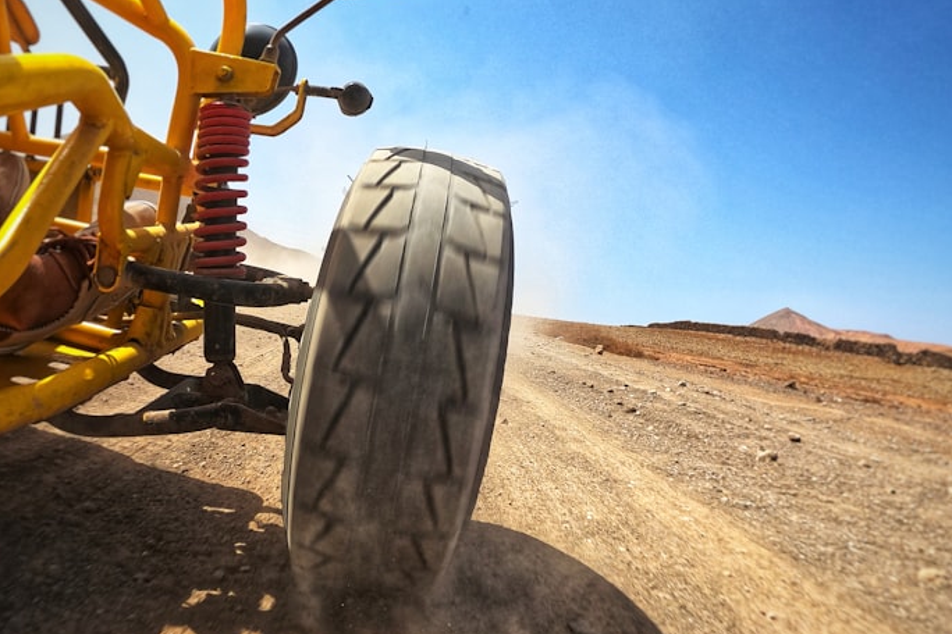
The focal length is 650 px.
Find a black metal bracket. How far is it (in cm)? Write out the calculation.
Pixel: (189, 410)
Edges: (53, 424), (287, 399)
Size in the image = sqrt((287 - 53)^2 + (424 - 399)^2) = 235 px
True size: about 24.4 cm
Depth = focal length * true size / size in the image = 650 * 24.4 / 235 = 67.5 cm
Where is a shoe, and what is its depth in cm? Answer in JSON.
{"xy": [73, 271], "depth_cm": 69.4}
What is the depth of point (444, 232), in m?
0.544
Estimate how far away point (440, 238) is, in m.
0.540
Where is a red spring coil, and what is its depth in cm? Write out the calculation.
Pixel: (221, 187)
Edges: (219, 274), (223, 100)
Size in the image = sqrt((223 - 219)^2 + (274 - 100)^2) = 174 px
True size: about 21.1 cm
Depth = focal length * true size / size in the image = 650 * 21.1 / 174 = 78.8 cm
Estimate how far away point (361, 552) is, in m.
0.522
